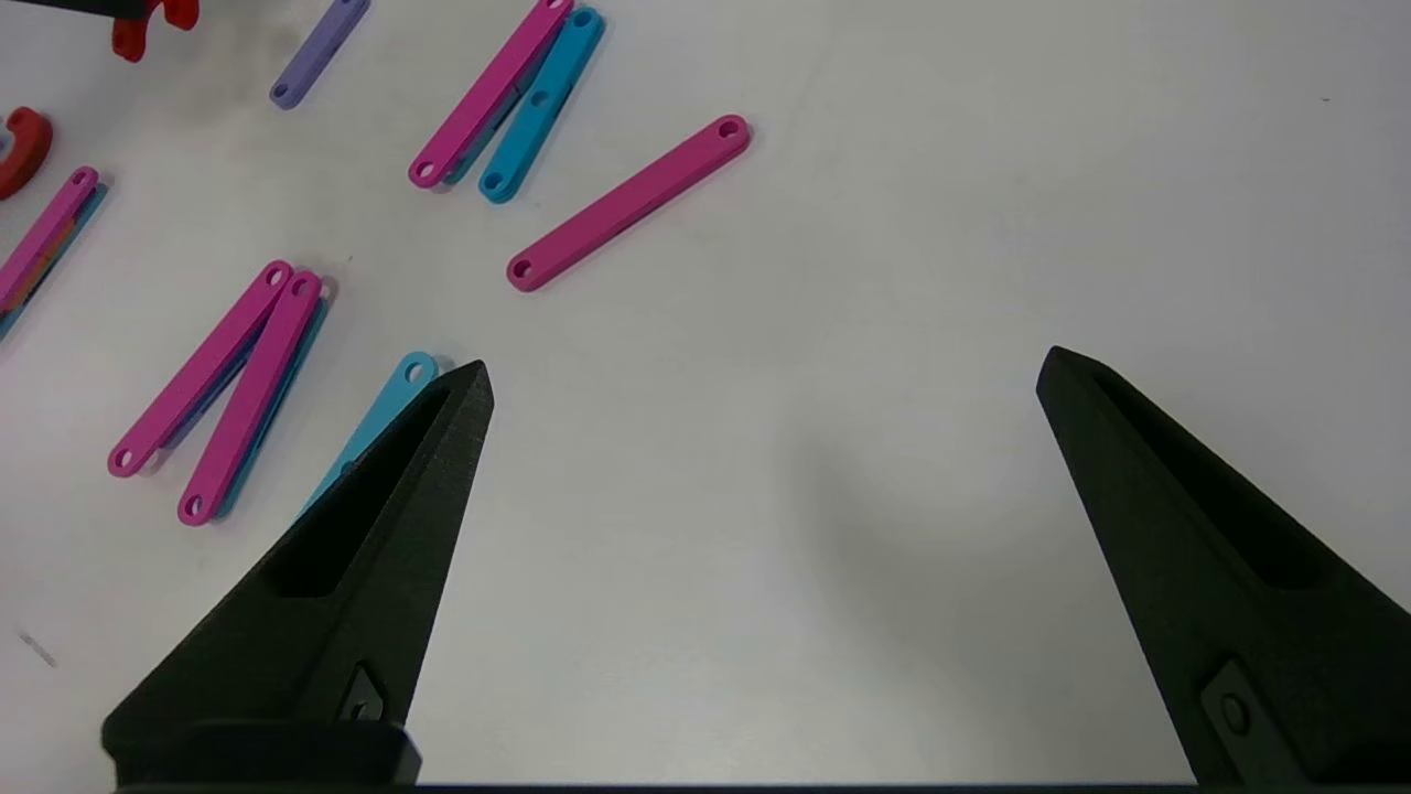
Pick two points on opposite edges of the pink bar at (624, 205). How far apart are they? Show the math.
Physical size ~ 12.8 cm
Opposite edges: (510, 282), (747, 124)
Size in the image = sqrt((747 - 510)**2 + (282 - 124)**2) = 285 px
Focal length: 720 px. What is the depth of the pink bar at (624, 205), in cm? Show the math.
Depth = focal length * physical size / size in the image = 720 * 12.8 / 285 = 32.3 cm
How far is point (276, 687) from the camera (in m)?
0.067
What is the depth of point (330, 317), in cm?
35.5
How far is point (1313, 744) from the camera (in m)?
0.066
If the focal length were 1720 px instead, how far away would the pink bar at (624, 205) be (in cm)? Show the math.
Depth = focal length * physical size / size in the image = 1720 * 12.8 / 285 = 77.2 cm
